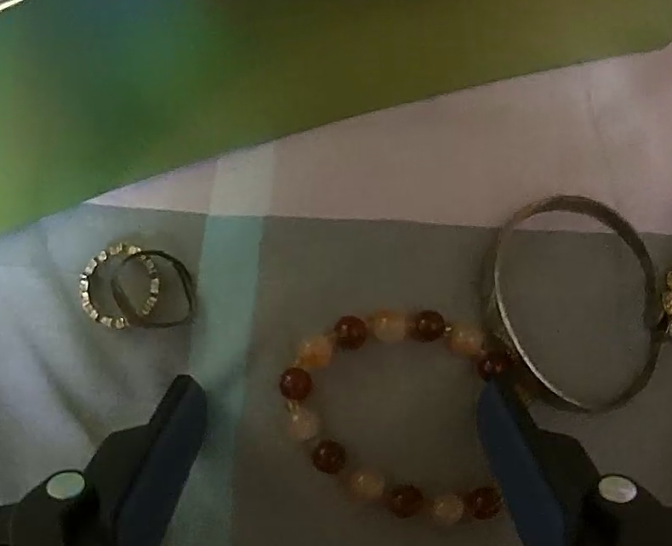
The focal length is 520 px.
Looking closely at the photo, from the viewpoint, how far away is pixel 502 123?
5.81 inches

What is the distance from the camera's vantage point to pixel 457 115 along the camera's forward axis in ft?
0.483

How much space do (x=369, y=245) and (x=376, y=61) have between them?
1.82 inches

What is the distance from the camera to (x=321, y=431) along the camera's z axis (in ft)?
0.390

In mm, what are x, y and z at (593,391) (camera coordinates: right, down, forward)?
(69, 32, 126)

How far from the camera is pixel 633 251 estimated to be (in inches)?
5.46

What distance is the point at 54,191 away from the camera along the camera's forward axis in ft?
0.391

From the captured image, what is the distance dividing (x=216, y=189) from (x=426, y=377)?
0.072 meters

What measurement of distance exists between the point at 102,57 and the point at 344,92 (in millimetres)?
64

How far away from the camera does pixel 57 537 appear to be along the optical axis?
6.2cm

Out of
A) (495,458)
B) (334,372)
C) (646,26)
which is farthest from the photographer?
(646,26)

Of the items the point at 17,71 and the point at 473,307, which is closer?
the point at 17,71

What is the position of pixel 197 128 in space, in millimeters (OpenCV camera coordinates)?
(-33, -35, 120)

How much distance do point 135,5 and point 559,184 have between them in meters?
0.122

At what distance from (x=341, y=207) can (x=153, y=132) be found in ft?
0.169

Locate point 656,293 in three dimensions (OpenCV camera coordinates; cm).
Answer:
(9.5, 0.7, 13.5)

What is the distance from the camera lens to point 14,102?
0.084 m

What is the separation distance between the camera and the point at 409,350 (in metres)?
0.126

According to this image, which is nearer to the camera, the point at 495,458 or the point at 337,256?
the point at 495,458

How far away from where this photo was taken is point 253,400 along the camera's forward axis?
0.120 meters

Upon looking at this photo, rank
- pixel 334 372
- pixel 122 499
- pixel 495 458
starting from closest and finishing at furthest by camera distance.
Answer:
1. pixel 122 499
2. pixel 495 458
3. pixel 334 372

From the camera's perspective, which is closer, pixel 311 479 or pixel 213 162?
pixel 311 479

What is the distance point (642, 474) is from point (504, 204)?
8.7 centimetres
